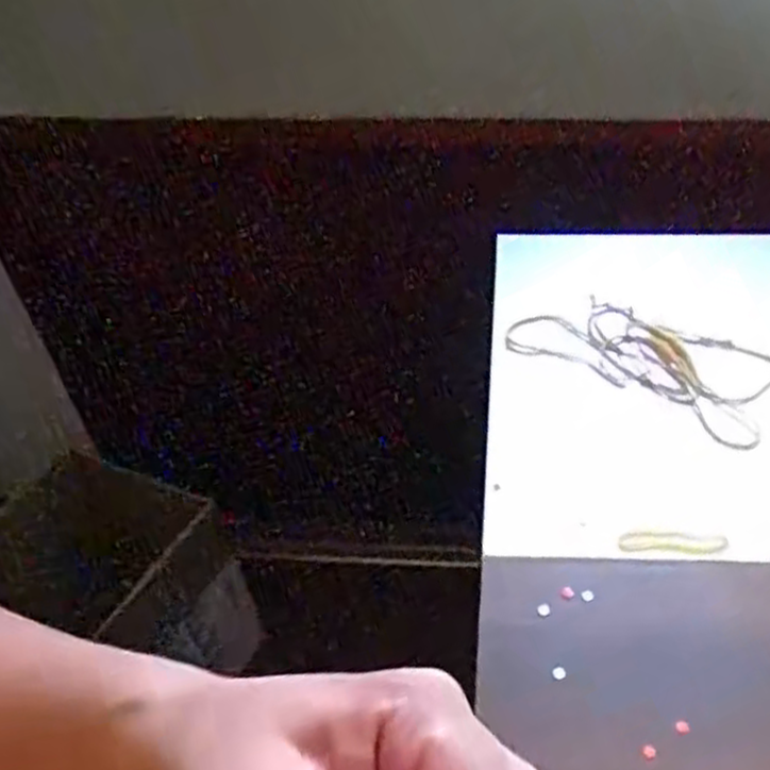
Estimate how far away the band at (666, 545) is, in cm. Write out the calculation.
Edge pixels: (617, 541), (728, 546)
True size ≈ 5.5 cm
Size in the image = √((728 - 617)² + (546 - 541)²) = 111 px
Focal length ≈ 840 px
Depth = focal length · true size / size in the image = 840 · 5.5 / 111 = 41.6 cm
